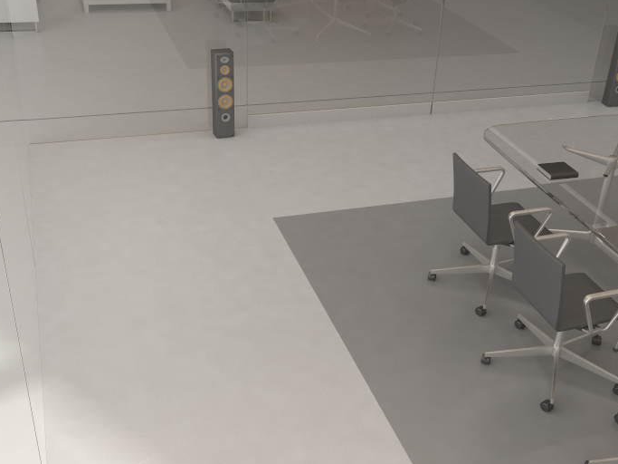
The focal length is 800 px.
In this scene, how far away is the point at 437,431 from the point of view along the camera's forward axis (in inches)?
147

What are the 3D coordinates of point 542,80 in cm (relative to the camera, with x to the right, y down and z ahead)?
(221, -144, 749)

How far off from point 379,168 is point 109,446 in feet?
10.9

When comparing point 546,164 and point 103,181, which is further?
point 103,181

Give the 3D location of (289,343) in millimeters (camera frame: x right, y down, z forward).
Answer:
(-104, 595, 4282)

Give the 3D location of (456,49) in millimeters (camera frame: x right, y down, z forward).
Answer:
(1307, -1615, 7060)

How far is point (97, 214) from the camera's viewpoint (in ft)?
17.8

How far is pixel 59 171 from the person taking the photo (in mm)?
5968

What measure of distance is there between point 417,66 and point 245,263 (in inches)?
116

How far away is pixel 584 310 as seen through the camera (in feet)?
12.0

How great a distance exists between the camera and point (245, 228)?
5339 mm

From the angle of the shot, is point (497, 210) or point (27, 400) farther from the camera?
point (497, 210)

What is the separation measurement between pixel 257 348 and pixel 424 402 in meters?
0.93

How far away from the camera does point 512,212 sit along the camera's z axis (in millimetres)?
4293

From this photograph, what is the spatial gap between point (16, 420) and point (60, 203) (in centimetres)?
335

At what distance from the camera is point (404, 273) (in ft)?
16.1

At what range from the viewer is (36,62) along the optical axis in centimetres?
608

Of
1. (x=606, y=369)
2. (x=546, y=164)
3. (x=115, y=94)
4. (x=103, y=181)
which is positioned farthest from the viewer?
(x=115, y=94)

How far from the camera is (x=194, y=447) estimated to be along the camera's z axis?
3.61 m

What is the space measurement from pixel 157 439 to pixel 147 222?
202 cm

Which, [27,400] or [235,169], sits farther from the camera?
[235,169]

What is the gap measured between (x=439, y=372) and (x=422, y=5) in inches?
148

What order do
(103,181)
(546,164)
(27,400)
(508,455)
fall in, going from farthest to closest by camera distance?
1. (103,181)
2. (546,164)
3. (508,455)
4. (27,400)
